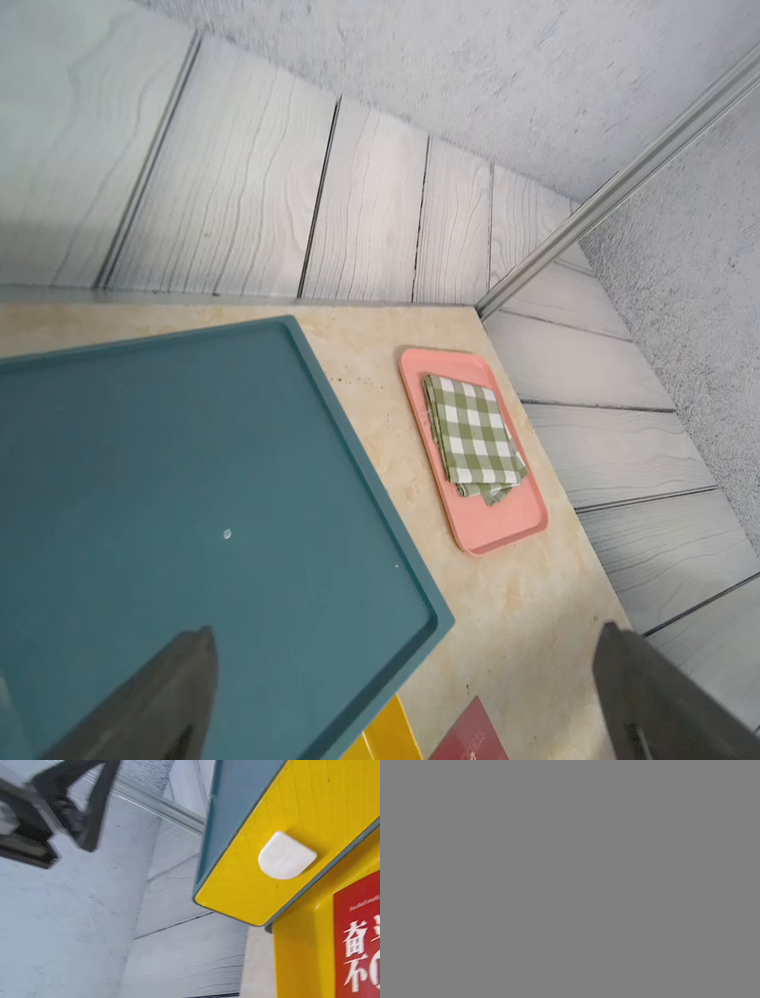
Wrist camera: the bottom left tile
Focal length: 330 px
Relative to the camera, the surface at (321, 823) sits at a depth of 21.2 centimetres.
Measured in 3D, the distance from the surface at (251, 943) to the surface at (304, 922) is 37.1 centimetres.
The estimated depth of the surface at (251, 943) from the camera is 67.3 centimetres.
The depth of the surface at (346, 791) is 19.2 centimetres.
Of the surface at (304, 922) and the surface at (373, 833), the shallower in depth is the surface at (373, 833).
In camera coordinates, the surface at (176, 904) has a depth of 77.4 centimetres.
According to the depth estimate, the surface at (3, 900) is 67.8 centimetres from the camera.
